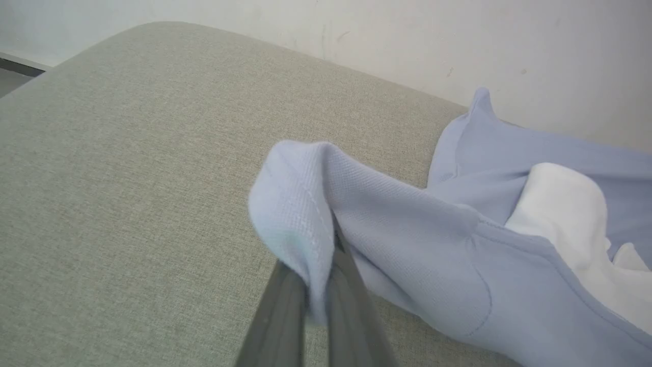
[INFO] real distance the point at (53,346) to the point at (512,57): 0.698m
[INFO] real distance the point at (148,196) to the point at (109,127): 0.094m
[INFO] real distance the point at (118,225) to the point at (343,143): 0.200m
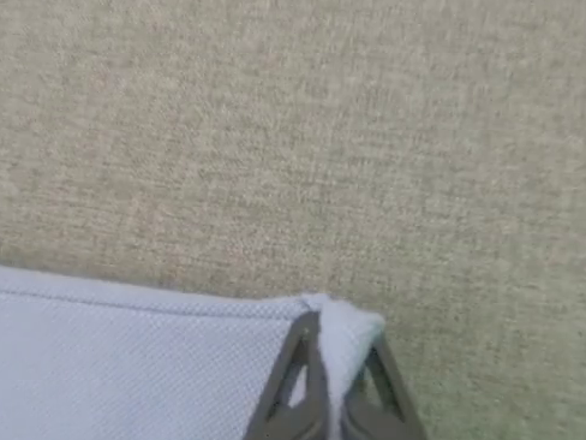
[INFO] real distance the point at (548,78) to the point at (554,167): 0.020m
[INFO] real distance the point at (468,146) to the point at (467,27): 0.028m
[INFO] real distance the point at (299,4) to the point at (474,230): 0.069m
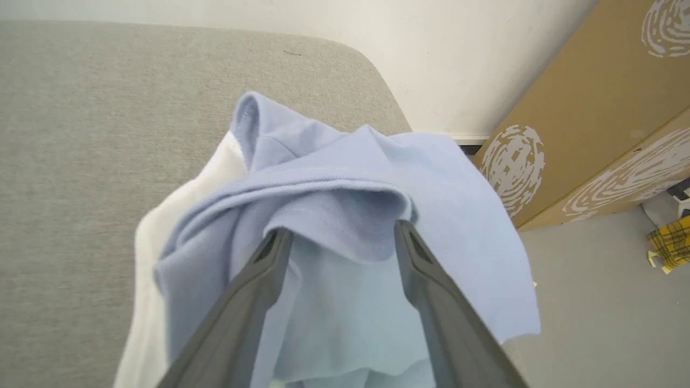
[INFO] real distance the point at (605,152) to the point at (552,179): 0.113m
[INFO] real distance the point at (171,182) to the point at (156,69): 0.135m
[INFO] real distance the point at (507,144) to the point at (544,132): 0.101m
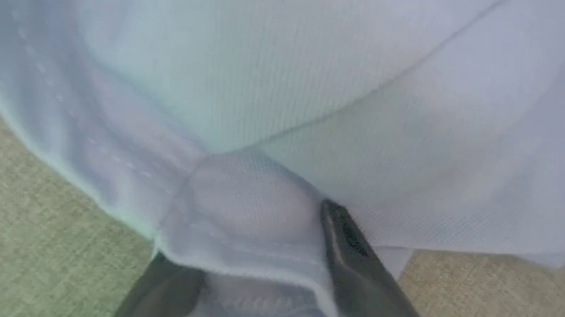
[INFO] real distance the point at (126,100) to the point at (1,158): 0.038m
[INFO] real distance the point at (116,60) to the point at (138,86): 0.008m
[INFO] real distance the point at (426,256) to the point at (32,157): 0.123m
